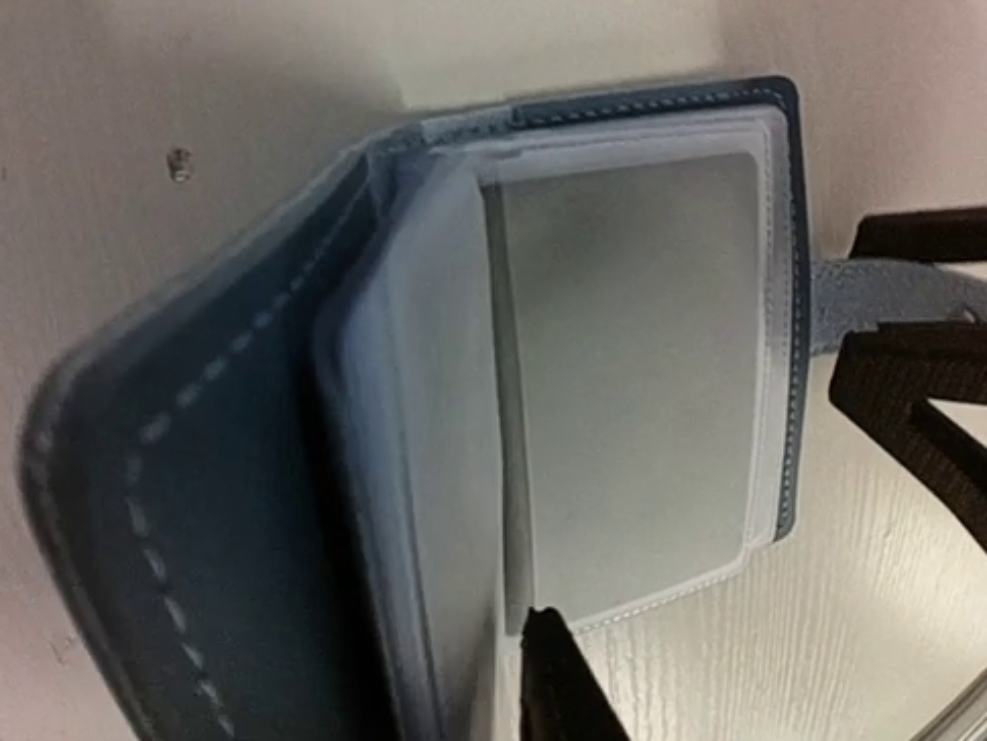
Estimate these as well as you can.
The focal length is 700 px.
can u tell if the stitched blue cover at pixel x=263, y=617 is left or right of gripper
left
